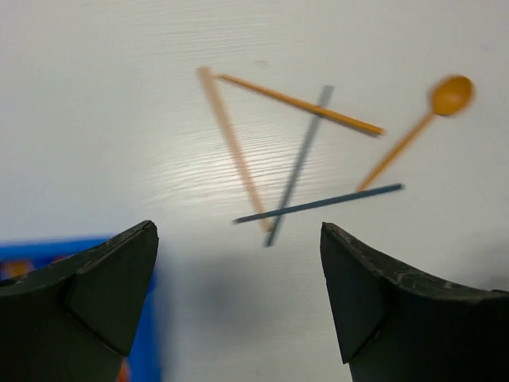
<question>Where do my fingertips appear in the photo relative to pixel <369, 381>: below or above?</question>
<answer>Above.</answer>
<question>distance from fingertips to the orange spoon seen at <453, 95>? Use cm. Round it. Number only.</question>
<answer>34</answer>
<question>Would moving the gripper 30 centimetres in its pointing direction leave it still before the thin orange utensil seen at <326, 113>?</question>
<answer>No.</answer>
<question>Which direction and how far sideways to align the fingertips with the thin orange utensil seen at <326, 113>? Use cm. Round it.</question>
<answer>right by 9</answer>
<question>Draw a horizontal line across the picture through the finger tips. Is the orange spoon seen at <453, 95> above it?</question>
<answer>Yes.</answer>
